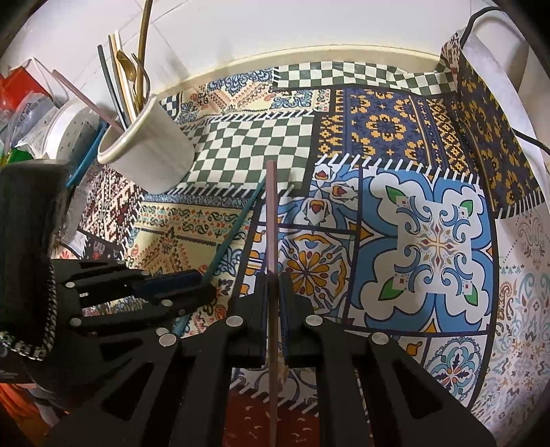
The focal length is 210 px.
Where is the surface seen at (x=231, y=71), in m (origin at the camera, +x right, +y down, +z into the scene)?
(-0.056, -0.233, 0.251)

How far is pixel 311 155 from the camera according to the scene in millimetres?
184

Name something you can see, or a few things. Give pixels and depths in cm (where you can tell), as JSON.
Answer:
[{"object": "white cup", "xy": [151, 155], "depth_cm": 17.9}, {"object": "white perforated container", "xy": [72, 131]}, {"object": "pink chopstick", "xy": [272, 213], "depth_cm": 14.0}]

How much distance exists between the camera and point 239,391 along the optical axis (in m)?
0.13

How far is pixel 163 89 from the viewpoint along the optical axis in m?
0.29

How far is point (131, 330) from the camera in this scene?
0.09 metres

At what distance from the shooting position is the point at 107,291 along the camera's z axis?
109mm

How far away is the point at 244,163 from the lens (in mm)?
205

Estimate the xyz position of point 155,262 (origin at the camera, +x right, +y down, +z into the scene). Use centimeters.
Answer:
(-11.9, 3.7, 19.8)

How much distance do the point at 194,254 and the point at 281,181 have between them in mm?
102

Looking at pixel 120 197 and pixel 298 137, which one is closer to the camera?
pixel 298 137

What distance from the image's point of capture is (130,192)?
26.1cm

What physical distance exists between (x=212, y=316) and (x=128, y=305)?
118 mm

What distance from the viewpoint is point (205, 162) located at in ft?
0.73

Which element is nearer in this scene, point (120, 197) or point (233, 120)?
point (233, 120)

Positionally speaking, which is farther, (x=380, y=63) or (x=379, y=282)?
(x=380, y=63)

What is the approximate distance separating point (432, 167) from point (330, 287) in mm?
141

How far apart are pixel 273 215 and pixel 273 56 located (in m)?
0.24
